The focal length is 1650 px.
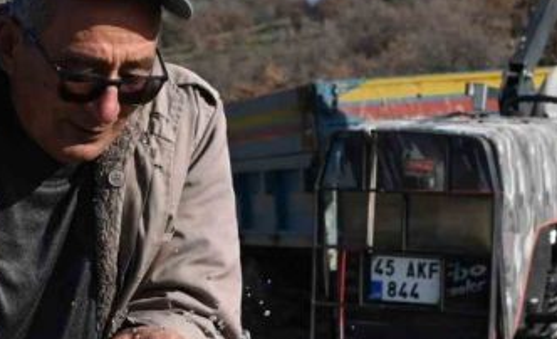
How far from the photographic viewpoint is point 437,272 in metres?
7.29

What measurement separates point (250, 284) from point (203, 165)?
569cm

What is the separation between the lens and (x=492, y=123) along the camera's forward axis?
295 inches

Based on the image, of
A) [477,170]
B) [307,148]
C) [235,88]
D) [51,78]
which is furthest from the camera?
[235,88]

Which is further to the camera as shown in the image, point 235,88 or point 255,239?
point 235,88

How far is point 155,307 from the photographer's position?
9.59 ft

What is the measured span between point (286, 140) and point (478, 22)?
32742mm

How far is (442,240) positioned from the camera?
7231 millimetres

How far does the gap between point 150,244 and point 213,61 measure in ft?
146

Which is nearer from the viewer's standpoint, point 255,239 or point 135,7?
point 135,7

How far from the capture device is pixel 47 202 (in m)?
2.83

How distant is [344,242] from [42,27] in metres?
4.81

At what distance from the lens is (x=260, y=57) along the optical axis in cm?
4675

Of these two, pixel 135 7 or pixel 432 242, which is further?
pixel 432 242

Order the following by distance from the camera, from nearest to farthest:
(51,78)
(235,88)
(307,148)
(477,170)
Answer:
1. (51,78)
2. (477,170)
3. (307,148)
4. (235,88)

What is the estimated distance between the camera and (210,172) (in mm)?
3013

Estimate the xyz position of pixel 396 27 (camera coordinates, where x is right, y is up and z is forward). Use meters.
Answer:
(3.04, 3.65, 42.91)

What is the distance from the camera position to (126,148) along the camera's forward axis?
9.24ft

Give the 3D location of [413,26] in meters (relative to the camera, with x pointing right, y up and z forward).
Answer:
(3.44, 3.65, 42.52)

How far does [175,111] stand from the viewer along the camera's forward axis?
290 centimetres

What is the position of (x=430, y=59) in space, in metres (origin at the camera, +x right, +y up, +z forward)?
(3.12, 2.26, 34.35)

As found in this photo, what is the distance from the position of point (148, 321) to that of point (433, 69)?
3096 cm

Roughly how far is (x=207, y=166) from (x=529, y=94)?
5.45 metres
